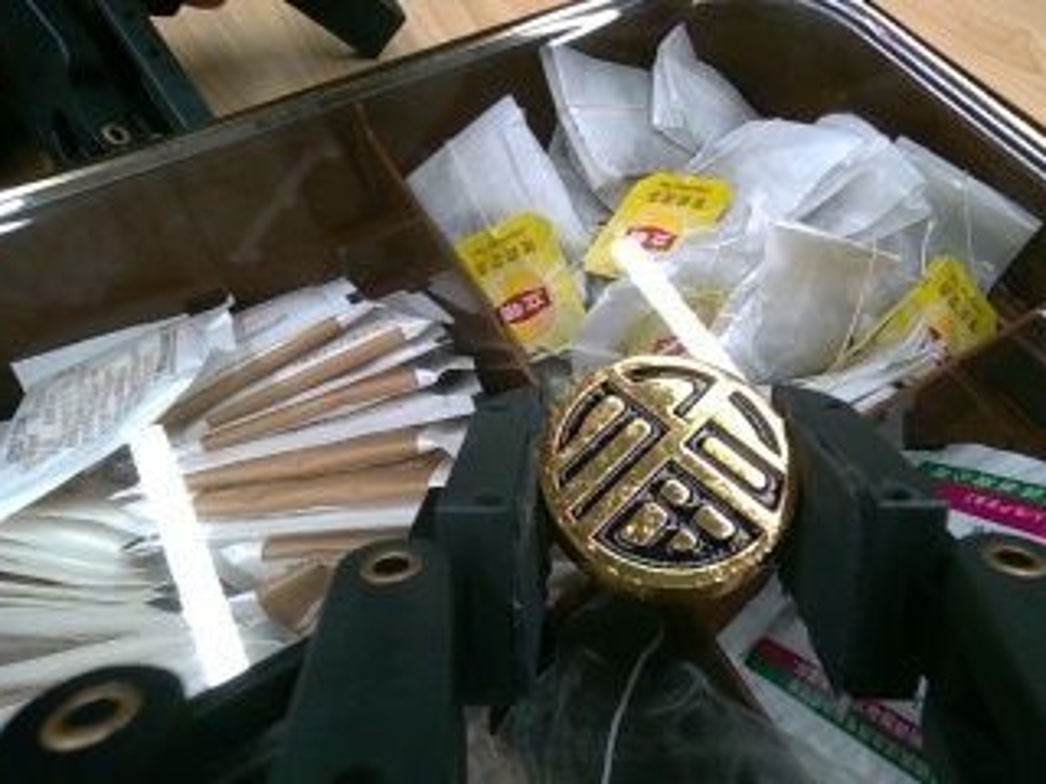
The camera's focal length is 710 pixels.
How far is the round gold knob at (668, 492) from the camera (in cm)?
9.5
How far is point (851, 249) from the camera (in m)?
0.15
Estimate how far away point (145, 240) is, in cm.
16.2
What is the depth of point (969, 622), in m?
0.06
